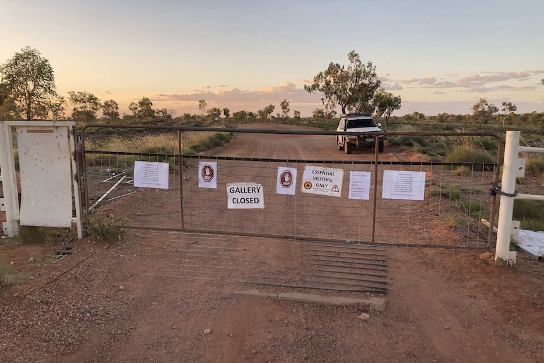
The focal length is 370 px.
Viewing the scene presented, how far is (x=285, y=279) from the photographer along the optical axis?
15.8 ft

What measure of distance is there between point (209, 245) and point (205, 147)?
59.0ft

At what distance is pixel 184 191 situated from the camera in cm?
1065

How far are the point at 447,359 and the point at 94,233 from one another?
520 cm

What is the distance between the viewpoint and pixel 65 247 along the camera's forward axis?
19.2 ft

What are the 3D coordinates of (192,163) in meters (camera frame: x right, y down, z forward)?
(-3.43, -0.76, 15.94)

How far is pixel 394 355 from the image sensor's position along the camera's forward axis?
132 inches

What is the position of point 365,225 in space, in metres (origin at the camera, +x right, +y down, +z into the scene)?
(1.82, 0.86, 7.23)

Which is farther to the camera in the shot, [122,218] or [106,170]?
[106,170]

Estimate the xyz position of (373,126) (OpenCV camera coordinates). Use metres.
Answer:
(5.50, -2.96, 19.98)

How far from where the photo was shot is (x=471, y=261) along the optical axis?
5.27 m

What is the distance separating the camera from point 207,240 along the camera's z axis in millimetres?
6355

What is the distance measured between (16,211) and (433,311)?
6.36 metres

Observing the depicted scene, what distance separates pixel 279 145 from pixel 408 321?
2499cm

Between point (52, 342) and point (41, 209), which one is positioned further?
point (41, 209)

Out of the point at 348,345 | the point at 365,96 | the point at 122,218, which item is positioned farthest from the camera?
the point at 365,96

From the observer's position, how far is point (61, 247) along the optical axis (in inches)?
232

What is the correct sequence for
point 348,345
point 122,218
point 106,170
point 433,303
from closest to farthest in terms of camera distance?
point 348,345, point 433,303, point 122,218, point 106,170

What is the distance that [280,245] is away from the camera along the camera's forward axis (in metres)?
6.12

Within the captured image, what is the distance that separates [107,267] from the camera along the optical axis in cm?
514

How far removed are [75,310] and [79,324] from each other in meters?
0.32

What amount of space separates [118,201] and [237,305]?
563 centimetres
